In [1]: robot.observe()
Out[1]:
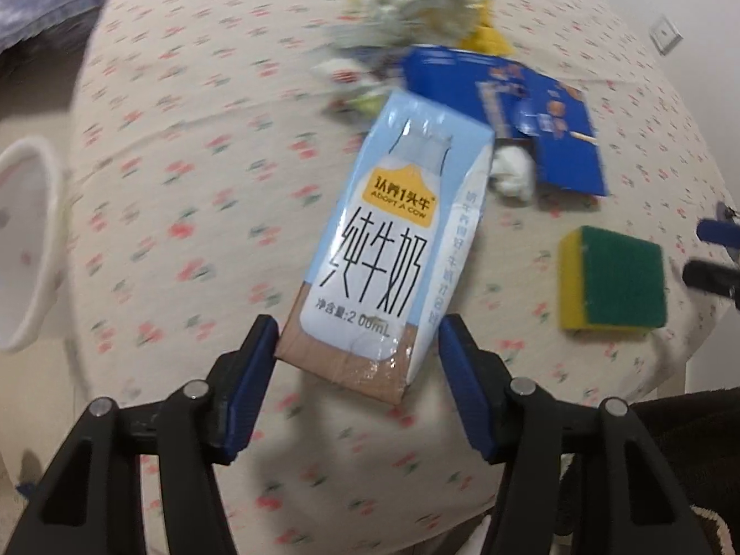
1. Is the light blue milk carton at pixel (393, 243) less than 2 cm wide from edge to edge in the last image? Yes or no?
no
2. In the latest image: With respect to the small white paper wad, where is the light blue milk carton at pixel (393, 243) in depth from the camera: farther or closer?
closer
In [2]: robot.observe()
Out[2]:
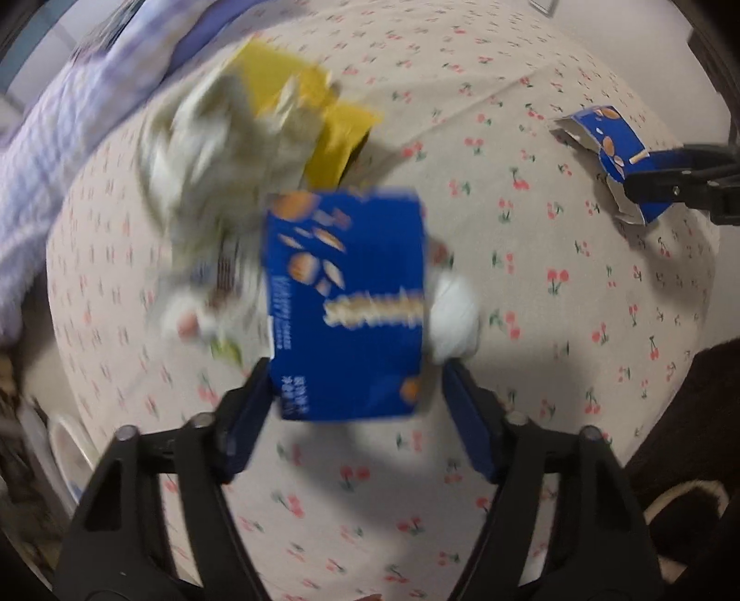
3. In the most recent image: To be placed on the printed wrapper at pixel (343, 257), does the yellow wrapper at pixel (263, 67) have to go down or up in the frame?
down
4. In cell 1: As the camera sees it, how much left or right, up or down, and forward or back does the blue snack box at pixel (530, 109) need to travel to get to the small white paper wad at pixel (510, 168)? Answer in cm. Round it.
left 2, then down 4, then back 0
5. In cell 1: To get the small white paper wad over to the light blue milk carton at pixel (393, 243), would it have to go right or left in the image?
left
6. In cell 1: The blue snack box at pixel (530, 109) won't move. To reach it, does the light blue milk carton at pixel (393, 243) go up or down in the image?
up
